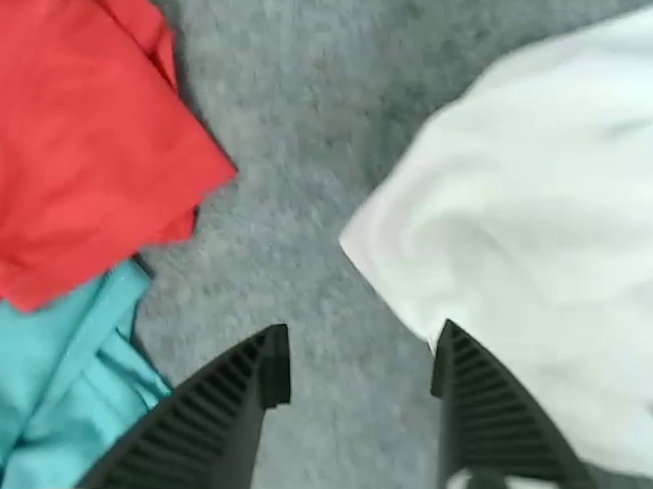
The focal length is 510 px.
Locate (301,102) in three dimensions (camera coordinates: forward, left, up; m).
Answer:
(0.233, 0.011, 0.064)

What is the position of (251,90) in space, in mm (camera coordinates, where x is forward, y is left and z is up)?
(235, 34, 70)

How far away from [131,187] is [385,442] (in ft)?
0.52

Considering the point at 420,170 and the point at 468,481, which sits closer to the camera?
the point at 468,481

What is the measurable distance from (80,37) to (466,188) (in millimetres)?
174

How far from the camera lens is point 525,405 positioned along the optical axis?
0.321 ft

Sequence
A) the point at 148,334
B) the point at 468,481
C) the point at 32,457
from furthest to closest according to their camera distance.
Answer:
the point at 148,334 → the point at 32,457 → the point at 468,481

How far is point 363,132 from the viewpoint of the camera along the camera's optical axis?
0.23 m

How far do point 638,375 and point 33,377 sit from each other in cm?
25.5

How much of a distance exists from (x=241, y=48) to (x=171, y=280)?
0.364ft

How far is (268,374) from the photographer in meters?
0.12

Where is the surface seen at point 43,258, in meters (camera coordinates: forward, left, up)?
(0.215, 0.118, -0.006)

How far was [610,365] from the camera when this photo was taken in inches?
8.85

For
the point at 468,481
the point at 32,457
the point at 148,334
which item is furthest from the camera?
the point at 148,334

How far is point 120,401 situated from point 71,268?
0.199ft

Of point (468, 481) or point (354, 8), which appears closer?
point (468, 481)

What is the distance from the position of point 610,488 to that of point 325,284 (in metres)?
0.15

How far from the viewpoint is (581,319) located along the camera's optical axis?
0.740ft

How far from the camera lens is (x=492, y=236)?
0.23m

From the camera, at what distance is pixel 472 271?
229mm

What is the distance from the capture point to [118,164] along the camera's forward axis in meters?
0.22

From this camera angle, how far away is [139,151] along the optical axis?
0.720ft

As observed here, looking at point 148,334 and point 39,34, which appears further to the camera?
point 148,334
